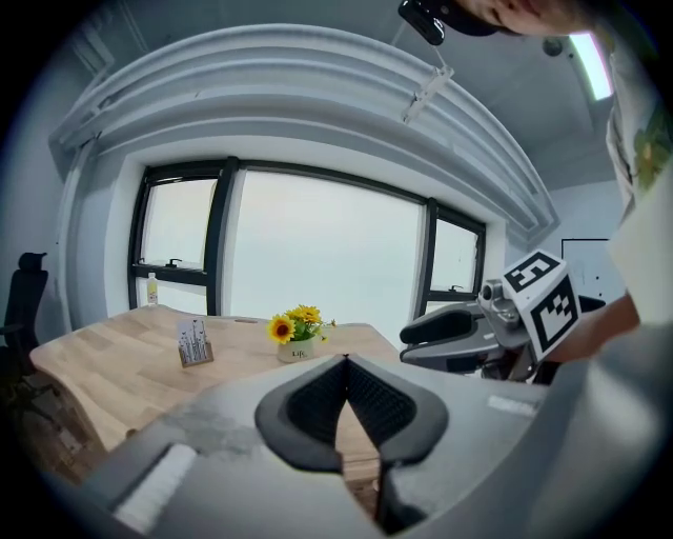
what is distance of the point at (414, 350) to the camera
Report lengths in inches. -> About 5.9 inches
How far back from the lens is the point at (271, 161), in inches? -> About 37.9 inches
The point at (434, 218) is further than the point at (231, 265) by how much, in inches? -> About 8.8 inches
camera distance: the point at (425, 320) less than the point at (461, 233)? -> Yes
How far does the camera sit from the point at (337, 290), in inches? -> About 46.5 inches
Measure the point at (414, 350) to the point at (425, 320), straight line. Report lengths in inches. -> About 2.2 inches
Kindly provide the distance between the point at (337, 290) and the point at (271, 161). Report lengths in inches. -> About 42.1 inches
